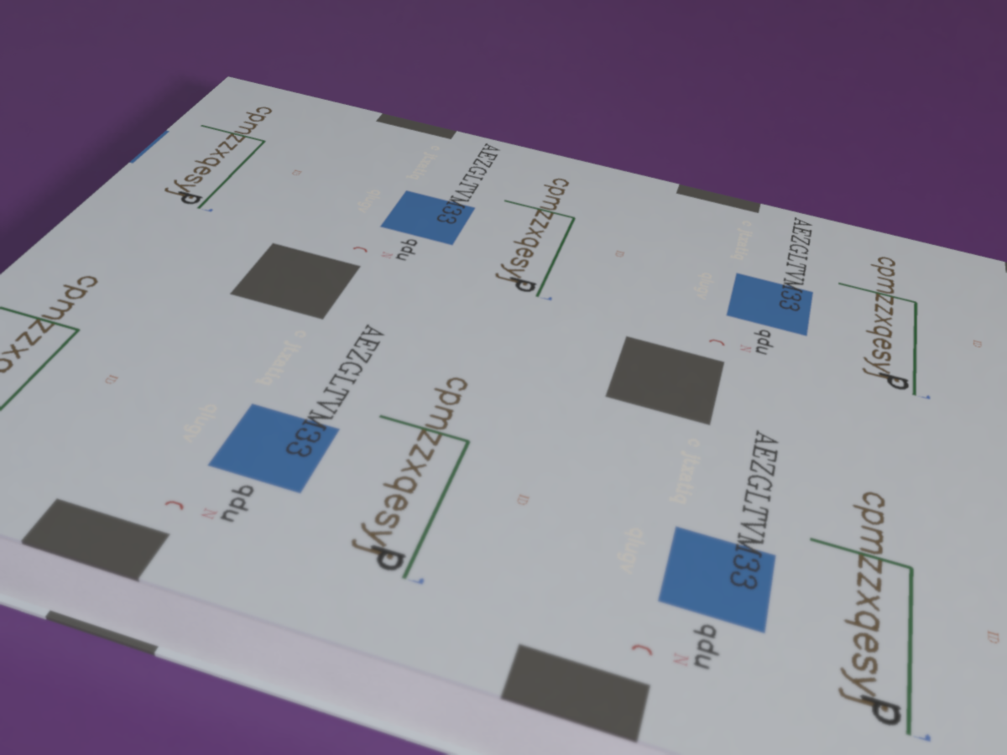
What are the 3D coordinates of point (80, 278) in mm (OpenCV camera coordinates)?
(-95, -22, 242)

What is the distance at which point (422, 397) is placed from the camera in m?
0.22

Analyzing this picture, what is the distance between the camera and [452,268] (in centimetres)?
25.8

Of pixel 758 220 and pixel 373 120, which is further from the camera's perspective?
pixel 373 120

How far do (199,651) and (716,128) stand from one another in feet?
0.84

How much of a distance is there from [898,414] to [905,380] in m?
0.01

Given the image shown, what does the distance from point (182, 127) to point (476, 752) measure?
0.621 ft

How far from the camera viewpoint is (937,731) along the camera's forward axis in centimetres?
17.6

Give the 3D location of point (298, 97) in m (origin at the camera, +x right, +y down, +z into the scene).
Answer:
(-0.060, -0.081, 0.312)

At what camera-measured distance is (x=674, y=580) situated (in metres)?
0.19

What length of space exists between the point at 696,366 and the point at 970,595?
0.241ft

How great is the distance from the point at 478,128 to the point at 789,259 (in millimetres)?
126

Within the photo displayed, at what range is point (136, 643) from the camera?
0.654 feet

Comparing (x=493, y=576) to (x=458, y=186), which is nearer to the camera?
(x=493, y=576)

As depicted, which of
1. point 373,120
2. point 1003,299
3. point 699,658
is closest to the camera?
point 699,658

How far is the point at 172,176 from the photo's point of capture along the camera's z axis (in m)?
0.28

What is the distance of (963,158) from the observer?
372 mm

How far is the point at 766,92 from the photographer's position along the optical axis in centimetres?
39.6

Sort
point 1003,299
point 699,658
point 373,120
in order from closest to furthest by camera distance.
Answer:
point 699,658
point 1003,299
point 373,120

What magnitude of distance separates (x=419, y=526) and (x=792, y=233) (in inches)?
5.57

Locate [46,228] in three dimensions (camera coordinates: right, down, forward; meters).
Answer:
(-0.124, -0.041, 0.293)

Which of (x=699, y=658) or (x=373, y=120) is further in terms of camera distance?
(x=373, y=120)

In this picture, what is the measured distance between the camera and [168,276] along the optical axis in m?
0.24
